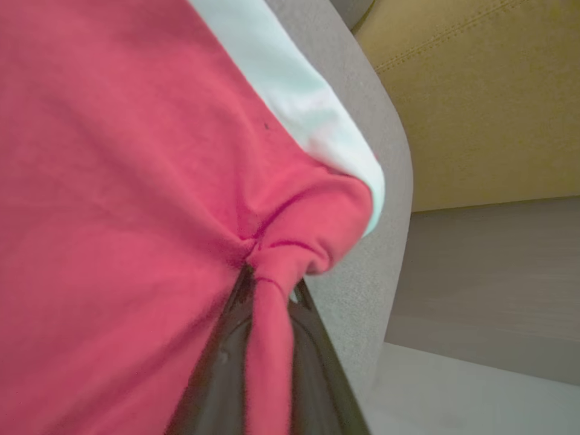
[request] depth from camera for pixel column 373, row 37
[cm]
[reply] About 37.6 cm.
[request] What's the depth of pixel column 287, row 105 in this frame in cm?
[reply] About 15.5 cm.
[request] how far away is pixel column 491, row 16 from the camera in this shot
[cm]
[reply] About 28.4 cm.
